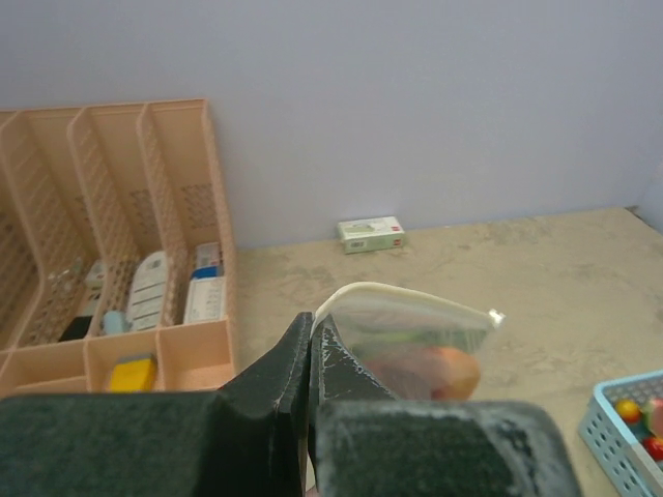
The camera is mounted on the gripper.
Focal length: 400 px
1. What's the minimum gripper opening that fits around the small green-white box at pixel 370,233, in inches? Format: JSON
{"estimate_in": 2.4}
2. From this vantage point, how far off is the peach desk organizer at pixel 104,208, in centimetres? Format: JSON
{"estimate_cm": 57.6}
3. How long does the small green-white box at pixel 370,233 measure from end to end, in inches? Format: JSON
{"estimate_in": 4.6}
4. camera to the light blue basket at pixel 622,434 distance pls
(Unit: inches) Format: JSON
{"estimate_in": 15.4}
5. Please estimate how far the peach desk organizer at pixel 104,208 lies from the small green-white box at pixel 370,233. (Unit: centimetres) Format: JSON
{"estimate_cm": 42.4}
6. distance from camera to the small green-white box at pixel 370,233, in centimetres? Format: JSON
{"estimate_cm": 72.6}
